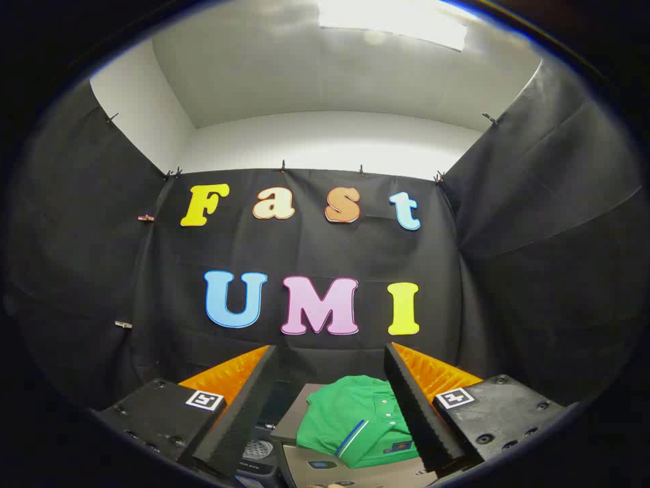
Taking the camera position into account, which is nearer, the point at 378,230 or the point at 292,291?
the point at 292,291

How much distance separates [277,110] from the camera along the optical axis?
2.024 meters

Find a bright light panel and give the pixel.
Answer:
(392, 20)

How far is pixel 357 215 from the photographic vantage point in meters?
1.209

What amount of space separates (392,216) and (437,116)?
198.5 centimetres

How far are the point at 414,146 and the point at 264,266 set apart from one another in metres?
1.830

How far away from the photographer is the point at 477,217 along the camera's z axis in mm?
919

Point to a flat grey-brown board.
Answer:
(294, 417)

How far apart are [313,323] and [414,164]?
1.637 metres

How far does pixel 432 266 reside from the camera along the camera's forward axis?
107.0 centimetres

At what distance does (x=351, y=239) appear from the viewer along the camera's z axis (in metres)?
1.139

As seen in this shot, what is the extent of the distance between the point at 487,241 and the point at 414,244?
0.404m

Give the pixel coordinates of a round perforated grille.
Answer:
(258,449)

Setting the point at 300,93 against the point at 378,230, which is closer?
the point at 378,230

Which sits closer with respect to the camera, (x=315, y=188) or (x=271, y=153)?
(x=315, y=188)

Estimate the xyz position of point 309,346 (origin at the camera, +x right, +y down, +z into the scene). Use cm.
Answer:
(-7.1, 51.9, 88.4)

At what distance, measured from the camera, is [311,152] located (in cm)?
173.9

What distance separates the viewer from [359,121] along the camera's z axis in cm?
198.2

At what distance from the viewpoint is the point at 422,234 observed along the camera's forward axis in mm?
1161

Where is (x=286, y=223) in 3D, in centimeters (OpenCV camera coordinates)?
(-20.5, -12.5, 115.1)
